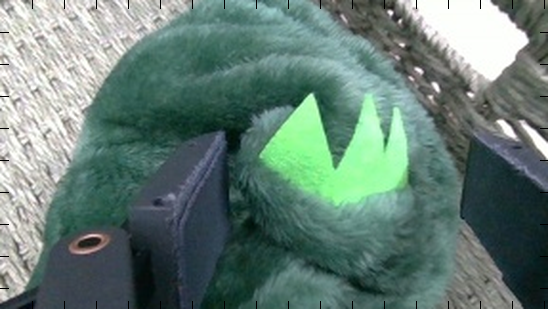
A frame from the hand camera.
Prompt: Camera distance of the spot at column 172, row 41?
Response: 0.115 meters

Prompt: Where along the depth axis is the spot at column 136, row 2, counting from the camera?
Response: 0.228 meters

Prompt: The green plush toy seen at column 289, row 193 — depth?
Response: 0.105 meters

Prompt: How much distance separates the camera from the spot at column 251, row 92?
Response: 0.114 meters

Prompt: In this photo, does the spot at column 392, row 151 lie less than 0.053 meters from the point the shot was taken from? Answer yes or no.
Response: No

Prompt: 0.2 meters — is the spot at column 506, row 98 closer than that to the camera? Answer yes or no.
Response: Yes

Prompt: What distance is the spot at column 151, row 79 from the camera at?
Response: 0.110 meters

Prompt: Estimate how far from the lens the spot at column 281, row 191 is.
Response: 0.106 meters

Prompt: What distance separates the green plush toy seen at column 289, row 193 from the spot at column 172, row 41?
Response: 0.053 meters

